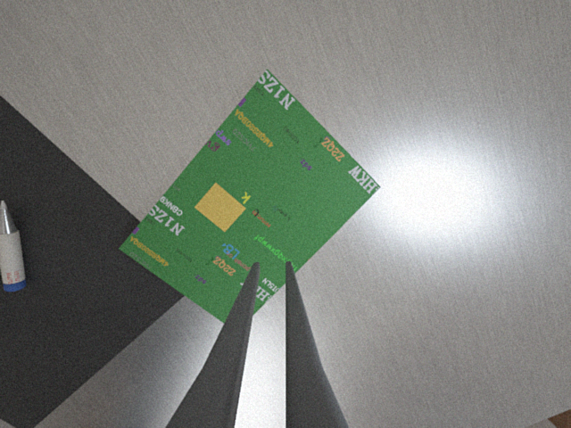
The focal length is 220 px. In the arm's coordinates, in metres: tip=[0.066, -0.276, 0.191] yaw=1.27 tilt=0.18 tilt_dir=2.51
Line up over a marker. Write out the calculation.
Marker: at (11, 252)
Going straight down, the gripper lands at: (273, 221)
Offset right in the picture: about -0.244 m
Offset up in the picture: about -0.016 m
Picture right, in the arm's axes = (cos(yaw), sin(yaw)) = (cos(1.27), sin(1.27)) = (0.296, 0.955)
Picture up, in the arm's axes = (-sin(yaw), cos(yaw)) = (-0.955, 0.296)
Move = offset right * picture right + offset up * picture up = -0.244 * (0.296, 0.955) + (-0.016) * (-0.955, 0.296) = (-0.057, -0.238) m
Target = tip + move = (0.066, -0.276) + (-0.057, -0.238) = (0.009, -0.514) m
Distance to move = sqrt((-0.057)^2 + (-0.238)^2) = 0.245 m
Lined up before moving (within 0.02 m)? 0.245 >= 0.02, so no
